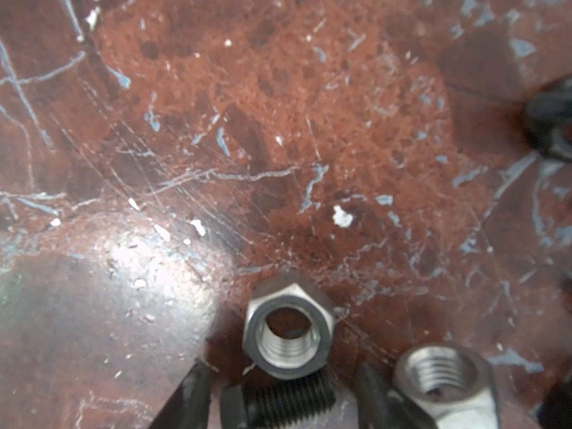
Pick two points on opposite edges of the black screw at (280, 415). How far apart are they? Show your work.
Physical size ~ 3.1 cm
Endpoints: (222, 427), (331, 406)
Size in pixels = sqrt((331 - 222)**2 + (427 - 406)**2) = 111 px
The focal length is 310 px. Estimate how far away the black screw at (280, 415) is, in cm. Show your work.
Depth = focal length * physical size / size in pixels = 310 * 3.1 / 111 = 8.7 cm
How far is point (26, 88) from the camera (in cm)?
8.7
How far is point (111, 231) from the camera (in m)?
0.093
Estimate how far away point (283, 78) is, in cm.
8.3
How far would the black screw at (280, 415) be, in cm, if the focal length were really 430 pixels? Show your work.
Depth = focal length * physical size / size in pixels = 430 * 3.1 / 111 = 12.0 cm
